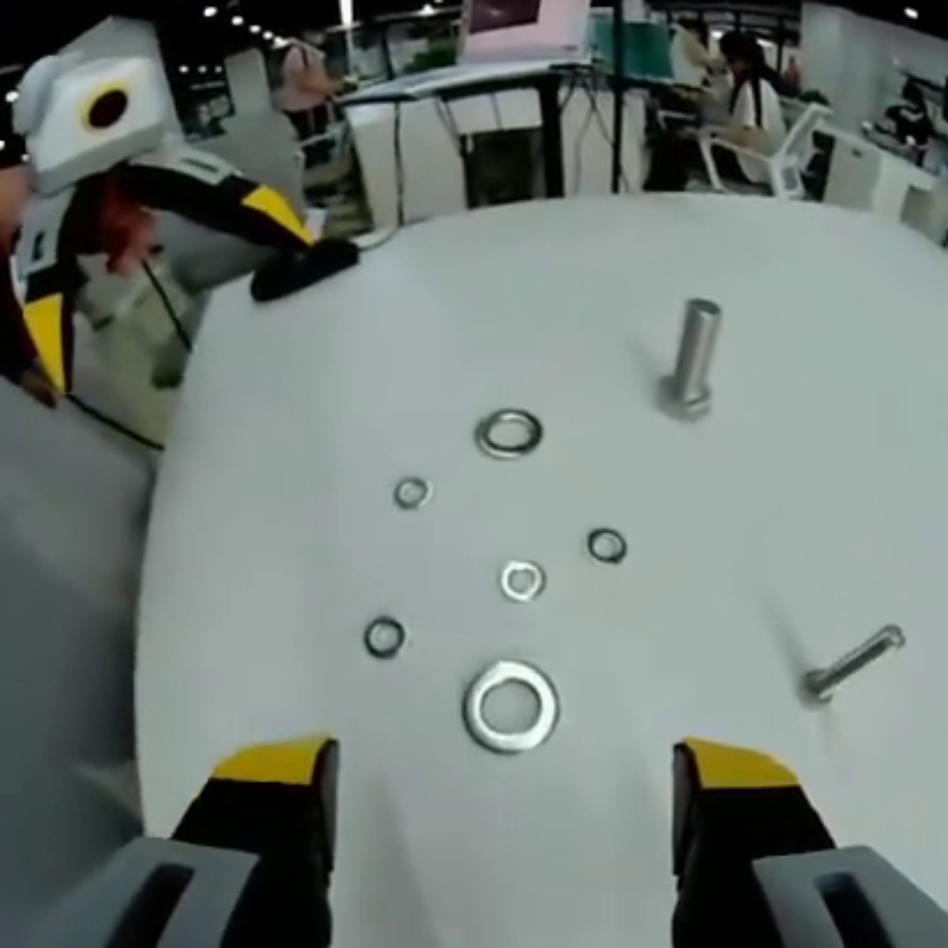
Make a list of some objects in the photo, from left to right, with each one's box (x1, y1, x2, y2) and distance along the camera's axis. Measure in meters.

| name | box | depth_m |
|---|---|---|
| silver metal washer | [364, 616, 408, 660] | 0.197 |
| silver metal washer | [394, 475, 434, 510] | 0.238 |
| silver metal washer | [464, 660, 558, 754] | 0.183 |
| silver metal washer | [475, 408, 542, 459] | 0.255 |
| silver metal washer | [501, 560, 547, 602] | 0.206 |
| silver metal washer | [586, 528, 627, 565] | 0.211 |
| silver metal bolt | [657, 298, 722, 420] | 0.239 |
| silver metal bolt | [803, 625, 904, 704] | 0.157 |

